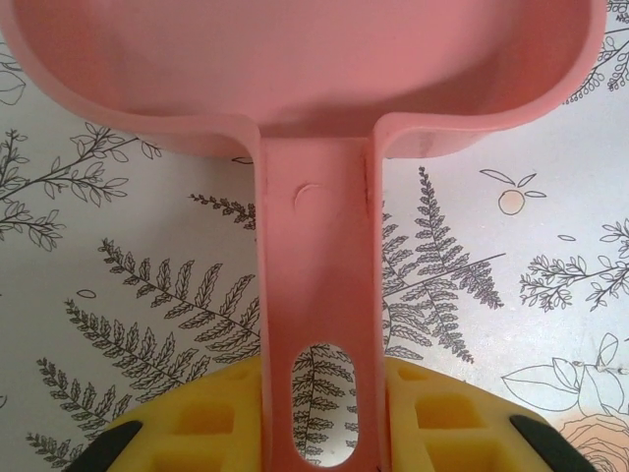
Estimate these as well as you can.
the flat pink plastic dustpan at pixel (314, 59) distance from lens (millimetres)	111
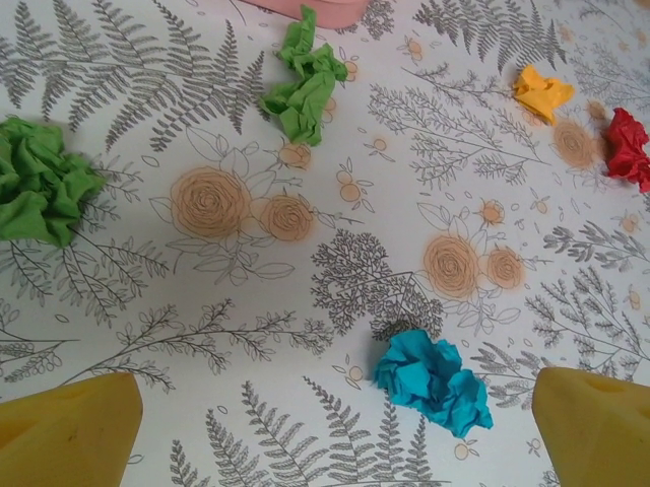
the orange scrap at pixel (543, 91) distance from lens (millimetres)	303
